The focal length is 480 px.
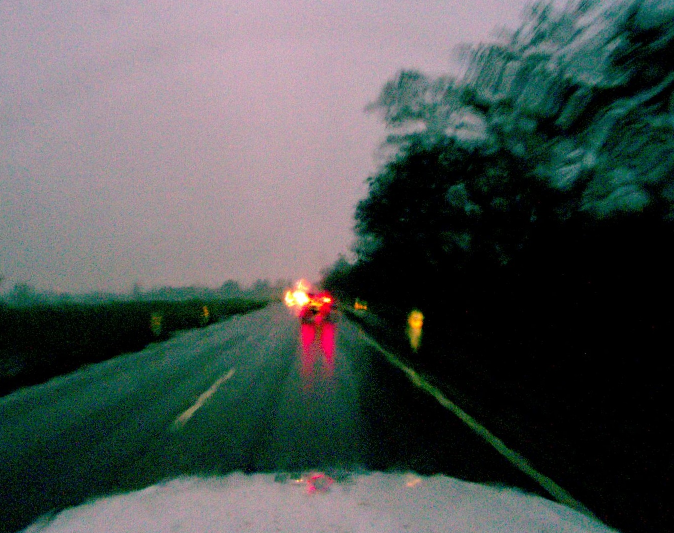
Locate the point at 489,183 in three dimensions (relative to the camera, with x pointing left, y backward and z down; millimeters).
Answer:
(-5766, -19243, -3082)

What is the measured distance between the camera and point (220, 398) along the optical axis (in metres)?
7.07

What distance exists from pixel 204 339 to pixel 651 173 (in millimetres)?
21353

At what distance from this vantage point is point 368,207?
2694 centimetres

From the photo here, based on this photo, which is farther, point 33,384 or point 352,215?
point 352,215

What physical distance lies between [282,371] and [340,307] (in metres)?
16.5

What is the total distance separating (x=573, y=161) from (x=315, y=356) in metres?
15.4

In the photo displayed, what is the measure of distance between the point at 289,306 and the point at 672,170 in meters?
17.0

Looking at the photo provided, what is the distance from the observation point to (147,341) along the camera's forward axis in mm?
17338

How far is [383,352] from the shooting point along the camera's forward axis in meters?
12.4

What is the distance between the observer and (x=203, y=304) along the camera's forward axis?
26.7 metres

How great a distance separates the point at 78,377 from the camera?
31.9 feet

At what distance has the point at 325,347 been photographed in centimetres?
2534

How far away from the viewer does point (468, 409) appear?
657cm

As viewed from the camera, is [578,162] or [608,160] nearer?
[608,160]

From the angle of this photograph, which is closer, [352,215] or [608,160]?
[608,160]

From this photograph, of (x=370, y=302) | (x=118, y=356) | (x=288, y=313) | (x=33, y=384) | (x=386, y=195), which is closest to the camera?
(x=33, y=384)

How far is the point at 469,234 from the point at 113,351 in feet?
60.3

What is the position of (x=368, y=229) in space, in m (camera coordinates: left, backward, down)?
(-1.71, -28.47, -2.08)

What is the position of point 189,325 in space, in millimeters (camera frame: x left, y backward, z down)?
(8233, -26074, 3269)

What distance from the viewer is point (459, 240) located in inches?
998

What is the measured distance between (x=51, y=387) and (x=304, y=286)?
17208 millimetres

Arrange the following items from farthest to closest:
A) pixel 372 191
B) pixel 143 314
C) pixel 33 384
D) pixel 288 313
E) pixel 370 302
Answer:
pixel 372 191, pixel 370 302, pixel 288 313, pixel 143 314, pixel 33 384
